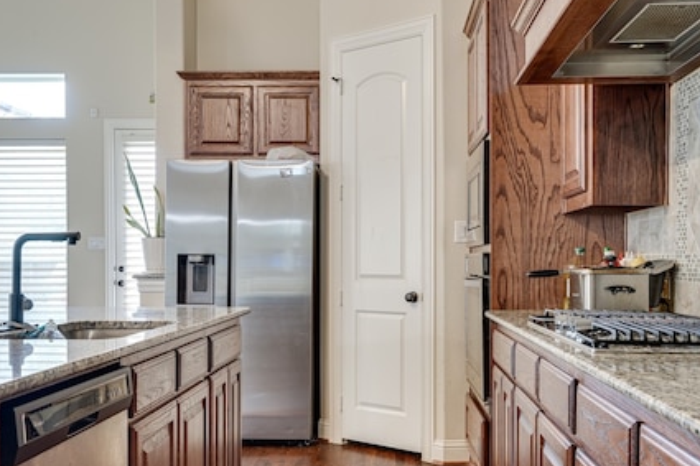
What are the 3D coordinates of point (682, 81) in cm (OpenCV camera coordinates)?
(119, -54, 208)

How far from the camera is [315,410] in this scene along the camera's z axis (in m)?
3.75

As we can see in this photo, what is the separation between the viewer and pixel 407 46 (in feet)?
11.7

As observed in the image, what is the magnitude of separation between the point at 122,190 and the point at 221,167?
215cm

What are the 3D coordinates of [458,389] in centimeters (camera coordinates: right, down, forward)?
(62, 89, 325)

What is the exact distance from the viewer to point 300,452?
11.5ft

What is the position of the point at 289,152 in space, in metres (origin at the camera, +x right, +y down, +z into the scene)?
(-0.40, -0.54, 4.06)

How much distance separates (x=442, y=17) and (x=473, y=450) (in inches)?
94.4

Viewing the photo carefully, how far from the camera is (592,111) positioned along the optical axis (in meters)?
2.20

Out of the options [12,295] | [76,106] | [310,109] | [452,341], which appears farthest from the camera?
[76,106]

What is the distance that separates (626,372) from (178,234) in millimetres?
3276

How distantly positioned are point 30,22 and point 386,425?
505cm

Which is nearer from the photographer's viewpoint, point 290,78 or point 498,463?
point 498,463

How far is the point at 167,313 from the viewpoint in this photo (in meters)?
2.42

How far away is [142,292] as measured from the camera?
13.8 feet

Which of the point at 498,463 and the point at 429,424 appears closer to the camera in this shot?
the point at 498,463

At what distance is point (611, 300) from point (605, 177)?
18.5 inches

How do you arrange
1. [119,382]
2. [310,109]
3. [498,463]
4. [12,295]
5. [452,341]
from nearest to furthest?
[119,382] < [12,295] < [498,463] < [452,341] < [310,109]

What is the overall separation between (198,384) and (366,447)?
1741mm

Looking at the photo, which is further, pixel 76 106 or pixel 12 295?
pixel 76 106

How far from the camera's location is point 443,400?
325cm

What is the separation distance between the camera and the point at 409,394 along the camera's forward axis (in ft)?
11.1

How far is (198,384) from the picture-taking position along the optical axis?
83.4 inches
